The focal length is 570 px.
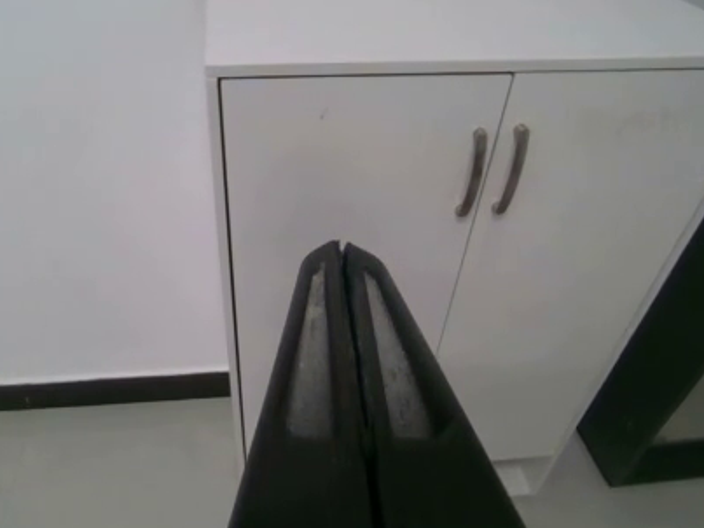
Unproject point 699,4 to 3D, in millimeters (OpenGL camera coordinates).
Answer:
(449, 337, -806)

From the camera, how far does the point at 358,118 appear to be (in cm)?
48.7

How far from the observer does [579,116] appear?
0.537 metres

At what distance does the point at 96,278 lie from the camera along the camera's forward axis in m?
0.884

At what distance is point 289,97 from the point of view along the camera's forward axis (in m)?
0.460

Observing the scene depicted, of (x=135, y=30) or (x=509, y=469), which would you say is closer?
(x=135, y=30)

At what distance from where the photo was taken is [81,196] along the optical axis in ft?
2.577

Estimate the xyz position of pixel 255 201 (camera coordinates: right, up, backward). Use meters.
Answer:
(-0.088, 0.056, -0.515)

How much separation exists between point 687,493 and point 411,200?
35.80 inches

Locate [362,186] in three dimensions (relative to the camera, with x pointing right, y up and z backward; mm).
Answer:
(8, 70, -532)

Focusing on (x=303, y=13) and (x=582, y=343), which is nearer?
(x=303, y=13)

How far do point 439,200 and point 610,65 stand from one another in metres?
0.178

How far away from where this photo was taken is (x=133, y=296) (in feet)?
3.016

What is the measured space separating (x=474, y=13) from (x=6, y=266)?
0.740 m

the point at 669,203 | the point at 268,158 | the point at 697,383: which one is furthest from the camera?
the point at 697,383

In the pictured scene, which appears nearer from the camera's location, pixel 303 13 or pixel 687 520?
pixel 303 13

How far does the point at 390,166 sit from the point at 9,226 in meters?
0.598

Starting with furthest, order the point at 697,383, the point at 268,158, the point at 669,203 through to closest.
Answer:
the point at 697,383, the point at 669,203, the point at 268,158

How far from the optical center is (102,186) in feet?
2.563

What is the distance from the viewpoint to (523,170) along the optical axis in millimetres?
563

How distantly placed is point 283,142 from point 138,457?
76.4cm

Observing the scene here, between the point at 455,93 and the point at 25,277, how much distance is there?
2.355 feet

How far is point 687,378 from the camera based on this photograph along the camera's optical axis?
0.872m
